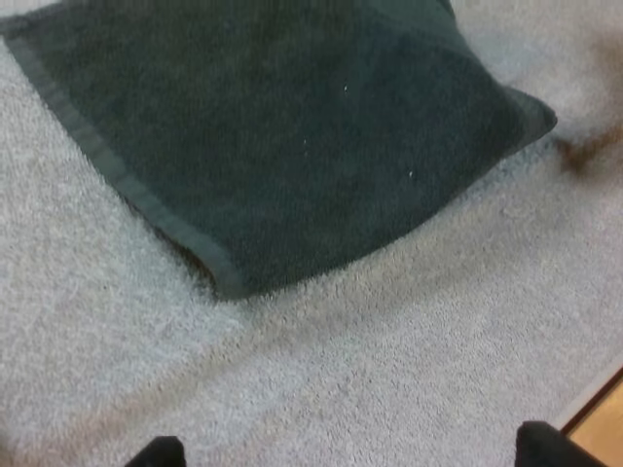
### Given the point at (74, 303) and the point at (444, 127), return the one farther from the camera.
The point at (444, 127)

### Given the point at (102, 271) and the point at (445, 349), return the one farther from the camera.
The point at (445, 349)

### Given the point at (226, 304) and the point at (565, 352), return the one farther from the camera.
The point at (565, 352)

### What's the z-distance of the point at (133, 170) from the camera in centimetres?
Approx. 31.2 cm

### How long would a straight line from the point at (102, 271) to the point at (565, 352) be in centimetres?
Approx. 27.7 cm

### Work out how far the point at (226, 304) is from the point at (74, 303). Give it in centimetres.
Approx. 7.2 cm

